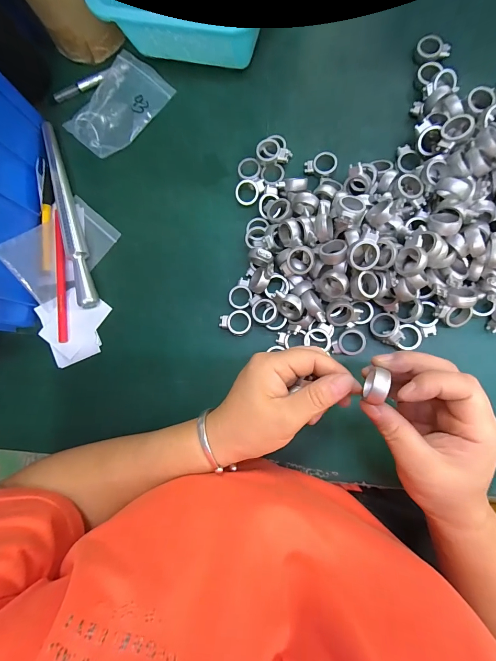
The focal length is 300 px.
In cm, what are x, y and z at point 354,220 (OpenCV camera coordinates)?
(9.8, -10.2, 28.1)

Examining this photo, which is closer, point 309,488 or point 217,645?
point 217,645

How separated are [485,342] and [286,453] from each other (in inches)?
8.77

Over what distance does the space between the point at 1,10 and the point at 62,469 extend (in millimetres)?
490

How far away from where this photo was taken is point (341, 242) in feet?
0.91

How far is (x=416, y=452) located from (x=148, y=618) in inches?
6.96

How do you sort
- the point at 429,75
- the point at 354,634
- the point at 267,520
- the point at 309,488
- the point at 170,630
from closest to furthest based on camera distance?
the point at 170,630 < the point at 354,634 < the point at 267,520 < the point at 309,488 < the point at 429,75

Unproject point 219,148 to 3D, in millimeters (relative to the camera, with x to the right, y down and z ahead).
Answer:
(-33, -212, 354)

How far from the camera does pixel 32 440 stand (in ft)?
1.14

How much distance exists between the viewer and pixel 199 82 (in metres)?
0.36

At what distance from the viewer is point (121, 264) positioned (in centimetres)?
35.5

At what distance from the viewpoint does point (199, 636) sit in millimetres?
134

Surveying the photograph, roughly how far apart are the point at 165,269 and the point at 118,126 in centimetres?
18.1

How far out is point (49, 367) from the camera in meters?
0.35

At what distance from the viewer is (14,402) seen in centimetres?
36.0

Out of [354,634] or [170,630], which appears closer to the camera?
[170,630]

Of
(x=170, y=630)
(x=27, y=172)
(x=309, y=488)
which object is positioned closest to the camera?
(x=170, y=630)

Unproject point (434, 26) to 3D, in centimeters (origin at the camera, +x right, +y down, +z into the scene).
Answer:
(20.6, -33.5, 33.6)

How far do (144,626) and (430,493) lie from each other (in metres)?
0.18

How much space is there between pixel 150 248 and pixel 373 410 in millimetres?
285

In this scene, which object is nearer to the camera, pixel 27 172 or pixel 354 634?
pixel 354 634

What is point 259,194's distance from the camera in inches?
12.90

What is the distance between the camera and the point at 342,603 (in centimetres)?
16.7
